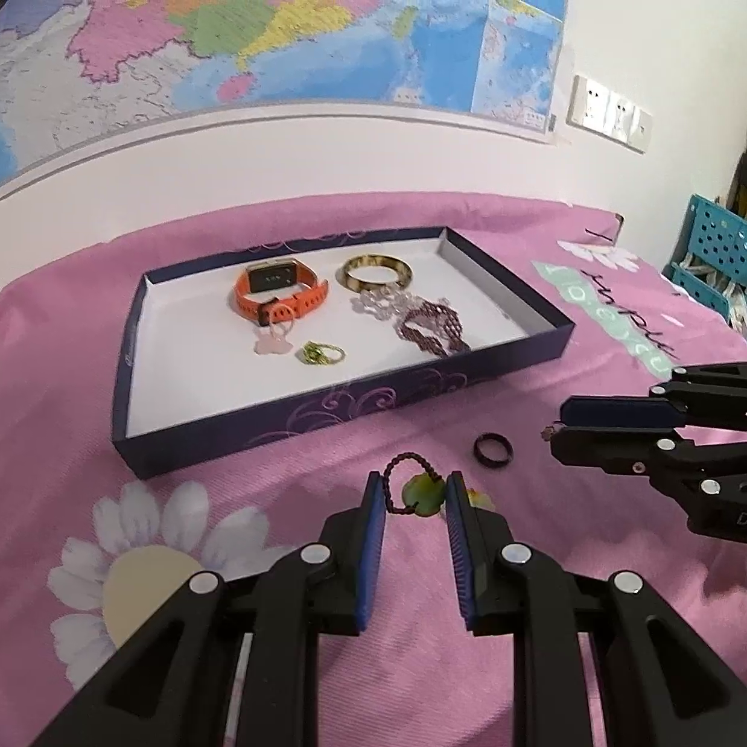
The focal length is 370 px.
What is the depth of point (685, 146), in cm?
54.7
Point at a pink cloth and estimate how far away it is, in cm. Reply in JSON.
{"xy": [237, 516], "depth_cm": 15.2}
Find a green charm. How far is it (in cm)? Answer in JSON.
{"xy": [422, 494], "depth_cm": 12.1}
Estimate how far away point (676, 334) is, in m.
0.341
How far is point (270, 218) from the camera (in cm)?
33.6
